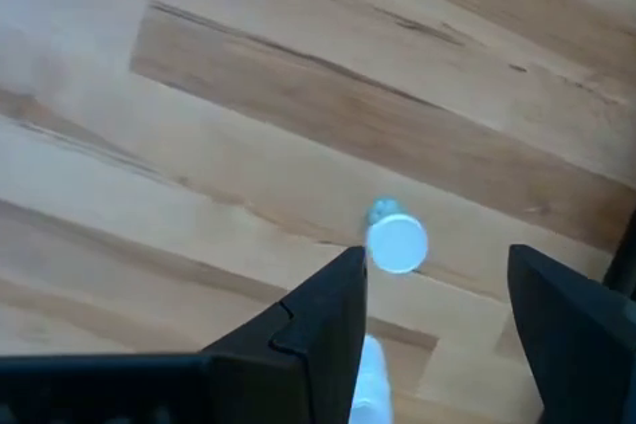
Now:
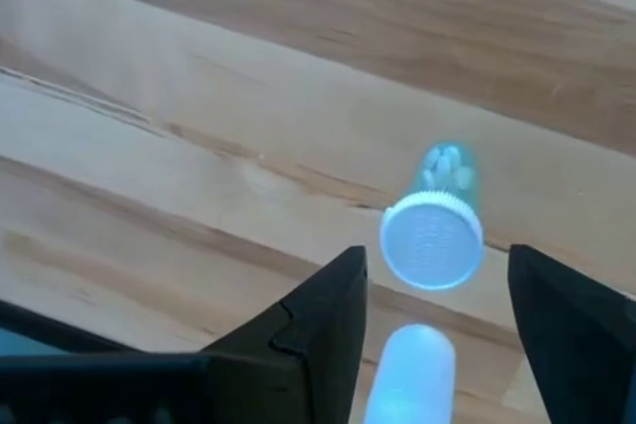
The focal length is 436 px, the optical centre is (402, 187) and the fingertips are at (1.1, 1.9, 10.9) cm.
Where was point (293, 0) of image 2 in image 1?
[290, 100]
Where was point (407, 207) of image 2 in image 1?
[385, 222]
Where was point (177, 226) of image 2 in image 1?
[164, 261]
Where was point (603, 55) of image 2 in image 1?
[476, 151]
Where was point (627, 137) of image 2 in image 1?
[491, 198]
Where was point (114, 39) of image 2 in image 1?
[145, 111]
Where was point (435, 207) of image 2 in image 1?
[405, 220]
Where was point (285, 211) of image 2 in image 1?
[264, 247]
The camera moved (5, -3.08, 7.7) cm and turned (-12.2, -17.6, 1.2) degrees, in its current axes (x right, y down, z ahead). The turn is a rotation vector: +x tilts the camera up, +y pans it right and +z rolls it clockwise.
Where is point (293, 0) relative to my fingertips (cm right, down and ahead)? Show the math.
In image 1: (290, 100)
Lens distortion: small
Without the rotation = (290, 100) rotated by (12.2, 17.6, -1.2) degrees = (421, 3)
Shift in x = 421 - 293 = 128 px
Pixels from centre = 421 - 402 = 19 px
Depth = (focal length × move right - pixels from centre × move ahead) / shift = (436 × 5 - 19 × 7.7) / 128 = (2180 - 146.3) / 128 = 2033.7 / 128 = 15.9 cm
Right of the camera = (x - centre x) × depth / focal length = (293 - 402) × 15.9 / 436 = -4.0 cm
Down from the camera = (y - centre y) × depth / focal length = (0 - 187) × 15.9 / 436 = -6.8 cm
Offset = (right, down, depth) - fingertips = (-4.0, -6.8, 15.9) - (1.1, 1.9, 10.9) = (-5.1, -8.7, 5.0) cm
If I closed now, would that point be between the fingertips? no
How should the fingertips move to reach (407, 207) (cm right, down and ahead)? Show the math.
In image 1: (385, 222)
Lens distortion: small
Without the rotation = (385, 222) rotated by (12.2, 17.6, -1.2) degrees = (522, 126)
Shift in x = 522 - 407 = 115 px
Pixels from centre = 522 - 402 = 120 px
Depth = (focal length × move right - pixels from centre × move ahead) / shift = (436 × 5 - 120 × 7.7) / 115 = (2180 - 924) / 115 = 1256 / 115 = 10.9 cm
Right of the camera = (x - centre x) × depth / focal length = (407 - 402) × 10.9 / 436 = 0.1 cm
Down from the camera = (y - centre y) × depth / focal length = (207 - 187) × 10.9 / 436 = 0.5 cm
Offset = (right, down, depth) - fingertips = (0.1, 0.5, 10.9) - (1.1, 1.9, 10.9) = (-1.0, -1.4, 0.0) cm
If I closed now, would that point be between the fingertips? maybe
